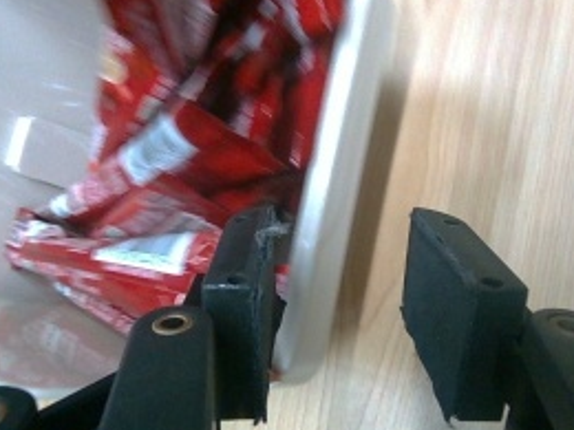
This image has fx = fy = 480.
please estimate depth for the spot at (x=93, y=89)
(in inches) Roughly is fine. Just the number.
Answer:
9
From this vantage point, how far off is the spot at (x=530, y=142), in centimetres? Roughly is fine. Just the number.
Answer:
15
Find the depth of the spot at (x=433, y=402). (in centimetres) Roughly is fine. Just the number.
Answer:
15
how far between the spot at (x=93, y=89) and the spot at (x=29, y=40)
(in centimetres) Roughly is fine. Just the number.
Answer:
3
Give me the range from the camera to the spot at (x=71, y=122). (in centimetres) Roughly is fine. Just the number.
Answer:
23
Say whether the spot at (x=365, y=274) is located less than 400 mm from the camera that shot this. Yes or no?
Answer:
Yes.
